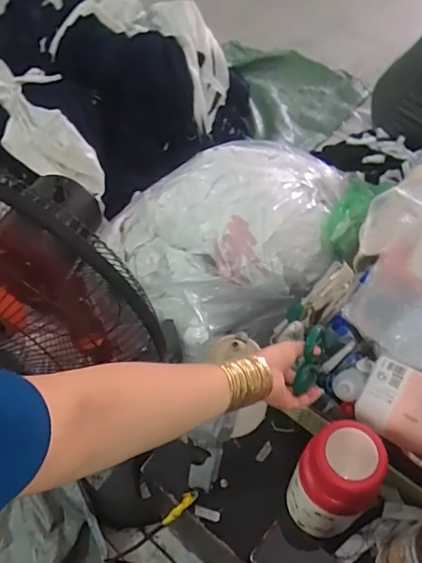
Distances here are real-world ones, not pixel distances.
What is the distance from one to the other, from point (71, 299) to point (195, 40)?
4.471ft

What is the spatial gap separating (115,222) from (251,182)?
0.47 m

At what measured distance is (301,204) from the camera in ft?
3.71

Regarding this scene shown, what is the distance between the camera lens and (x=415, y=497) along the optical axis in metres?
0.64

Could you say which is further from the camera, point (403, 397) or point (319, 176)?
point (319, 176)

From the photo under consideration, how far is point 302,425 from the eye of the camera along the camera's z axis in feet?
2.40

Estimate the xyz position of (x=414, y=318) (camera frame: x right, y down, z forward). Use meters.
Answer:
(0.296, 0.054, 0.679)

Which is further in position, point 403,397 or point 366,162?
point 366,162

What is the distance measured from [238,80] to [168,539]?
5.201 feet

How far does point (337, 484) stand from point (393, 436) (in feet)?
0.42

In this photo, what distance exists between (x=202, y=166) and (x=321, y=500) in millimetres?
921

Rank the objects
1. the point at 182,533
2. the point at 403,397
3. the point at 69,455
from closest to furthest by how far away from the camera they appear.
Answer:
1. the point at 69,455
2. the point at 403,397
3. the point at 182,533

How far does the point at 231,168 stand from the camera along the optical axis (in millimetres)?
1238

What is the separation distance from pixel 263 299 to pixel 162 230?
0.35m

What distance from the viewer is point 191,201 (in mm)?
1221

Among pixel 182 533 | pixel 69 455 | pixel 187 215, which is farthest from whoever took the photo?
pixel 187 215

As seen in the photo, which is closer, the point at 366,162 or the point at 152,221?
the point at 152,221

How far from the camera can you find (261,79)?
2135mm

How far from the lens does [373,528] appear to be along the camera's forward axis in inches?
25.32

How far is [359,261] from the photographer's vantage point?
0.85 m

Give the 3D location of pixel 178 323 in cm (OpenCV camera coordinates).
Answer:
(-8.4, 11.2, 127.2)

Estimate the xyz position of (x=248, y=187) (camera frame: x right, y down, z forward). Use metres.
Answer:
(0.095, -0.230, 1.176)

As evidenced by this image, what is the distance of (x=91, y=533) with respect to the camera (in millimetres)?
1046
